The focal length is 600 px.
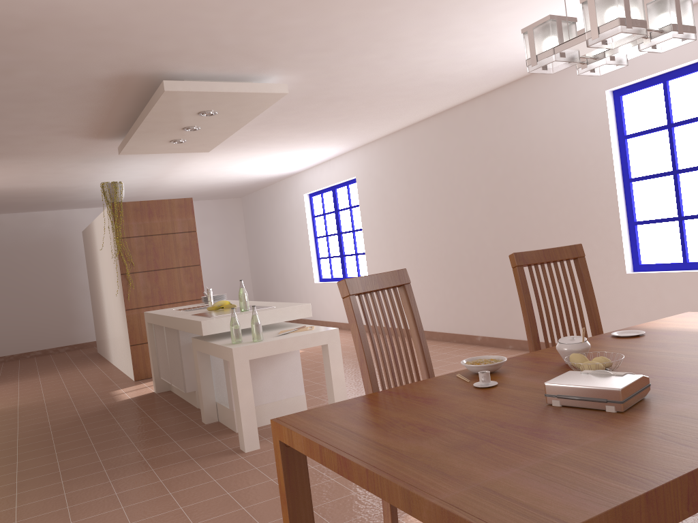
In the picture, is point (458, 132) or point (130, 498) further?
point (458, 132)

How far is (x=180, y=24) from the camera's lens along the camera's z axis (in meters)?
3.33

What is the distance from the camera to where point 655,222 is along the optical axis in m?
4.55

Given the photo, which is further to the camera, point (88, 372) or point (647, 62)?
point (88, 372)

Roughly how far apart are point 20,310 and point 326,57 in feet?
28.0

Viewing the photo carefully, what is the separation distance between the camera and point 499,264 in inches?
234

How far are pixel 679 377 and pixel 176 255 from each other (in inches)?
244

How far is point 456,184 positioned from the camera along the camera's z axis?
251 inches

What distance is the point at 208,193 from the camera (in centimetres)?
1098

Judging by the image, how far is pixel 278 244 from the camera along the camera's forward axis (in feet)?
35.7

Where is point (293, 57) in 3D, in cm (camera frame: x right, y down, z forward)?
(-38, -138, 410)

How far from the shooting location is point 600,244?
16.1 feet

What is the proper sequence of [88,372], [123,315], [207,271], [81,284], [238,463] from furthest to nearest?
[207,271] > [81,284] > [88,372] > [123,315] > [238,463]

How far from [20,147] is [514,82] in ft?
15.2

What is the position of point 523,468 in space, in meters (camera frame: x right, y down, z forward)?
(0.30, 0.36, 1.04)

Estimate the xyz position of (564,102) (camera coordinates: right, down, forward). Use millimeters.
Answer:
(1800, -1328, 5042)

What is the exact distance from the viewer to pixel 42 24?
3.11m

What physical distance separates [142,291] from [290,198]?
388cm

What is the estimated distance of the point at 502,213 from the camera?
5837 mm

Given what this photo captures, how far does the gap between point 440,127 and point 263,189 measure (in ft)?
17.6

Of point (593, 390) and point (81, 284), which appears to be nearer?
point (593, 390)

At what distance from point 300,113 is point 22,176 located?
3.70 metres

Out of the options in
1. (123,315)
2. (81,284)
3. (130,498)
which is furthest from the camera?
(81,284)
